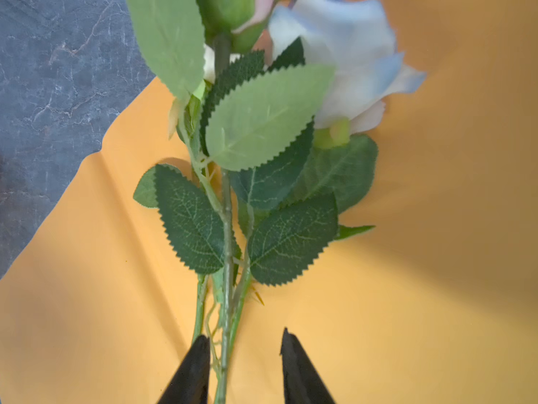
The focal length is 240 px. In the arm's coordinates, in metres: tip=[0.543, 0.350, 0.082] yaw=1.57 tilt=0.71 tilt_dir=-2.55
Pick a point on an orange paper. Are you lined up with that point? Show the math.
Orange paper: at (435, 314)
Going straight down, the gripper lands at: (285, 307)
Offset right in the picture ≈ 0.075 m
Offset up in the picture ≈ 0.005 m (measured in the arm's xy plane; from this camera angle, the point appears below the landing spot)
Picture right, in the arm's axes = (cos(yaw), sin(yaw)) = (cos(1.57), sin(1.57)) = (0.001, 1.000)
Picture up, in the arm's axes = (-sin(yaw), cos(yaw)) = (-1.000, 0.001)
Move = offset right × picture right + offset up × picture up = 0.075 × (0.001, 1.000) + 0.005 × (-1.000, 0.001) = (-0.005, 0.075) m
Goal = tip + move = (0.543, 0.350) + (-0.005, 0.075) = (0.538, 0.425) m
Length of the move = √((-0.005)² + 0.075²) = 0.075 m
Lined up (within 0.02 m)? 0.075 ≥ 0.02, so no
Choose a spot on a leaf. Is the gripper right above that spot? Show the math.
Leaf: at (192, 221)
Going straight down, the gripper lands at: (285, 307)
Offset right in the picture ≈ -0.033 m
Offset up in the picture ≈ 0.048 m
Picture right, in the arm's axes = (cos(yaw), sin(yaw)) = (cos(1.57), sin(1.57)) = (0.001, 1.000)
Picture up, in the arm's axes = (-sin(yaw), cos(yaw)) = (-1.000, 0.001)
Move = offset right × picture right + offset up × picture up = -0.033 × (0.001, 1.000) + 0.048 × (-1.000, 0.001) = (-0.048, -0.033) m
Goal = tip + move = (0.543, 0.350) + (-0.048, -0.033) = (0.495, 0.317) m
Length of the move = √((-0.048)² + (-0.033)²) = 0.058 m
Lined up (within 0.02 m)? 0.058 ≥ 0.02, so no
